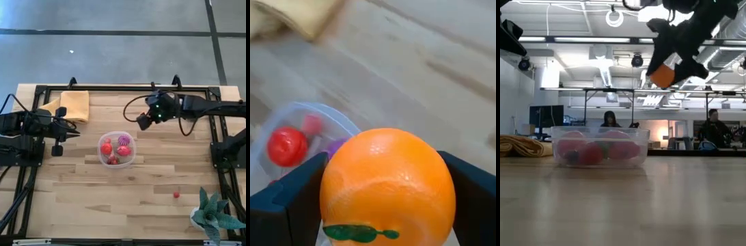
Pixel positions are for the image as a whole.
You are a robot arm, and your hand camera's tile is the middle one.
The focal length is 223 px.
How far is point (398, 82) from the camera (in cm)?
28.8
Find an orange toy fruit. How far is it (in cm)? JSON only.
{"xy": [387, 184], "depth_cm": 7.0}
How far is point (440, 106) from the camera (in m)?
0.260
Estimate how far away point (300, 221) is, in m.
0.071
